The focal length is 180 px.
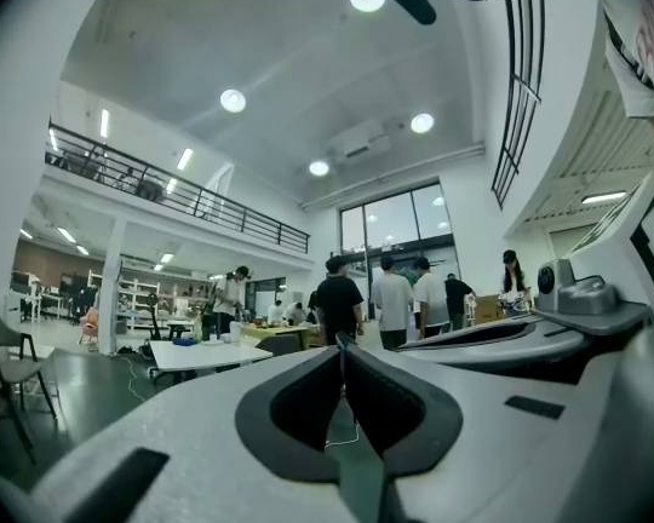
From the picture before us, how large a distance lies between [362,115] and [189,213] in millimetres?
4532

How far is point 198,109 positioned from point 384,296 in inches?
227.41

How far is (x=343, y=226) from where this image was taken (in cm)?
616.3

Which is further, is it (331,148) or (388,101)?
(331,148)

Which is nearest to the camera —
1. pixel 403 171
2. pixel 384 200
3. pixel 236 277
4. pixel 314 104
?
pixel 236 277

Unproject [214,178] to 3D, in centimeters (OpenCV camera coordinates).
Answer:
(-387.1, -280.6, 545.1)

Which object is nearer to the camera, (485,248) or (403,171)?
(485,248)

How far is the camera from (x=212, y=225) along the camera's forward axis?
3682 mm

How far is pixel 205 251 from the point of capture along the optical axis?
4.210 m

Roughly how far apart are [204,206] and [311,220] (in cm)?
366.8

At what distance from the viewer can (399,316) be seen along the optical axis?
77.09 inches

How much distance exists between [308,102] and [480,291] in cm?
585.7

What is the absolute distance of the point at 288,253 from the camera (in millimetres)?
5512

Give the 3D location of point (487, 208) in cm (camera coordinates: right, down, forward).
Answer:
(393.9, -128.3, 348.6)

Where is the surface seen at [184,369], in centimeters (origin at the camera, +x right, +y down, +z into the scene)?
(-69.8, 53.1, 70.6)

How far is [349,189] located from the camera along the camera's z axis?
5571mm

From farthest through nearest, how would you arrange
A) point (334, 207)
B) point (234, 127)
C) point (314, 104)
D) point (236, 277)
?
point (334, 207)
point (234, 127)
point (314, 104)
point (236, 277)

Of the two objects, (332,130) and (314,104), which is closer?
(314,104)

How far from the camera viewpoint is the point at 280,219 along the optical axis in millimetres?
5750

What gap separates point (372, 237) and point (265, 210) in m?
3.385

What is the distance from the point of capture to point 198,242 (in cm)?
361.3

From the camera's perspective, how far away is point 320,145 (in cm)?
456.1

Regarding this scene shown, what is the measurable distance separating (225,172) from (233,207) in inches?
62.66
